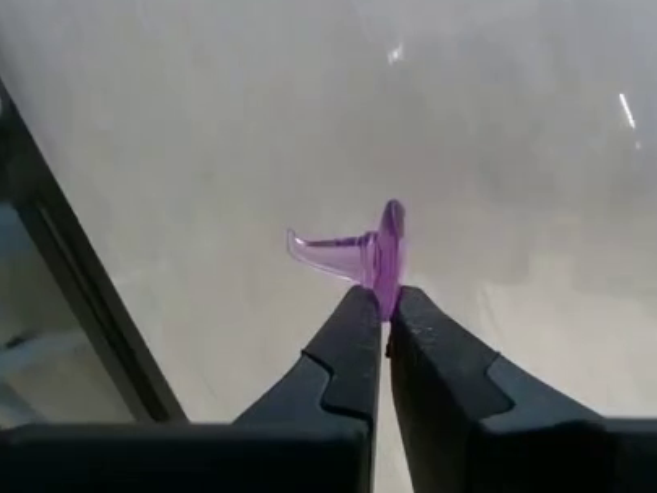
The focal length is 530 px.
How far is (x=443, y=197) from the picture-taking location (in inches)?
5.09

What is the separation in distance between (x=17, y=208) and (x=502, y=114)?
0.452ft

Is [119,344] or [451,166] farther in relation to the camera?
[119,344]

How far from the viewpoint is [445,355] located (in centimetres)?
7.6

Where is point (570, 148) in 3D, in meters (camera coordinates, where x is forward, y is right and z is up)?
(0.119, 0.056, 0.023)

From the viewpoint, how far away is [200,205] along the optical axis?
144 millimetres

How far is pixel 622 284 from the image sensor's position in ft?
0.41

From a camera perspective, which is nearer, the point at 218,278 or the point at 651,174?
the point at 651,174

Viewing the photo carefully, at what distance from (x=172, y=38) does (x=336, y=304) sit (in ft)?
0.27

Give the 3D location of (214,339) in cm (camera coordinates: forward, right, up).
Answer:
(15.5, -3.3, -2.7)

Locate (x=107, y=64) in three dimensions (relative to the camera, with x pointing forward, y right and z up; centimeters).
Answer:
(13.9, -5.8, 4.8)

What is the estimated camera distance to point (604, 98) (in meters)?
0.12

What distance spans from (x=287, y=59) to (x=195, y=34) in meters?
0.03

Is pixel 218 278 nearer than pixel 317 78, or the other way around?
pixel 317 78

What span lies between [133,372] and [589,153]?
0.14 meters

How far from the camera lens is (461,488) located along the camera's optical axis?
67 mm

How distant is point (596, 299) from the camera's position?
0.420ft

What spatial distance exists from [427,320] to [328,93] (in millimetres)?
66

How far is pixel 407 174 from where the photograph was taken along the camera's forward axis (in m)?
0.13

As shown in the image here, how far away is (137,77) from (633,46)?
120mm

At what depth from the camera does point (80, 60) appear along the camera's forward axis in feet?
0.46
